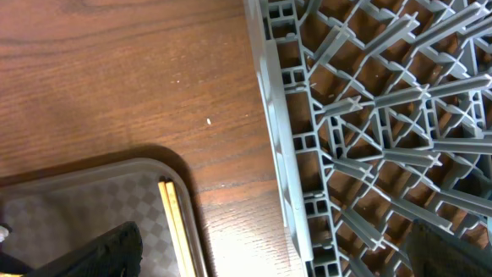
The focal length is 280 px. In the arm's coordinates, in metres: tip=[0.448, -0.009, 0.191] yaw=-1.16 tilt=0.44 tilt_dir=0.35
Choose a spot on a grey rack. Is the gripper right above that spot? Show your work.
Grey rack: at (465, 110)
Going straight down, the gripper lands at: (263, 179)
Gap right in the image ≈ 0.202 m
Gap up in the image ≈ 0.072 m
Image right, in the arm's axes = (cos(yaw), sin(yaw)) = (cos(-1.16), sin(-1.16)) = (0.399, -0.917)
Image up, in the arm's axes = (-sin(yaw), cos(yaw)) = (0.917, 0.399)
Move = gap right × image right + gap up × image up = 0.202 × (0.399, -0.917) + 0.072 × (0.917, 0.399) = (0.147, -0.157) m
New position = tip + move = (0.448, -0.009) + (0.147, -0.157) = (0.595, -0.166) m
Distance to move = √(0.147² + (-0.157)²) = 0.215 m
Lined up (within 0.02 m)? 0.215 ≥ 0.02, so no
